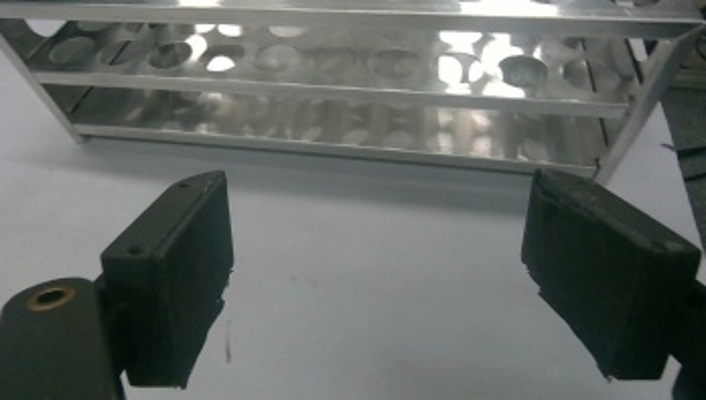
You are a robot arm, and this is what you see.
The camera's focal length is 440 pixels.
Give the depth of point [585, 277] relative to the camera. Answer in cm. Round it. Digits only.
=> 8
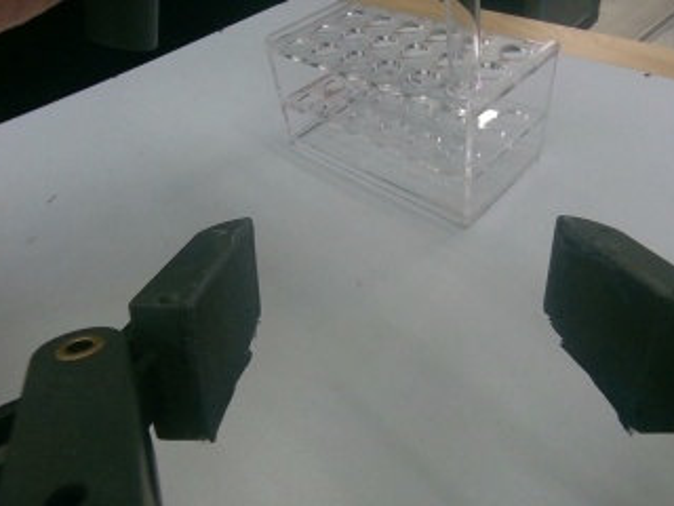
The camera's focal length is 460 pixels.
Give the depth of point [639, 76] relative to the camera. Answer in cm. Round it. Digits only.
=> 33
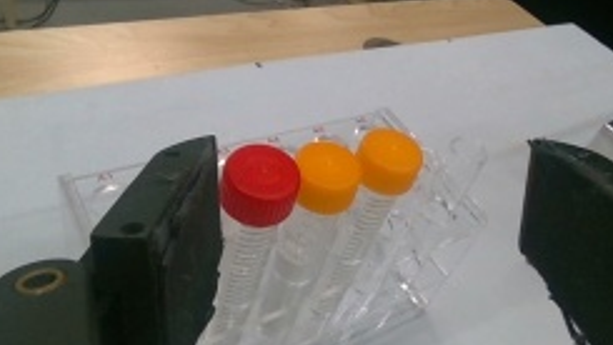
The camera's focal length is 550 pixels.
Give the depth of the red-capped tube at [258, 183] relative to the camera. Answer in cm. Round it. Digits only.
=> 14
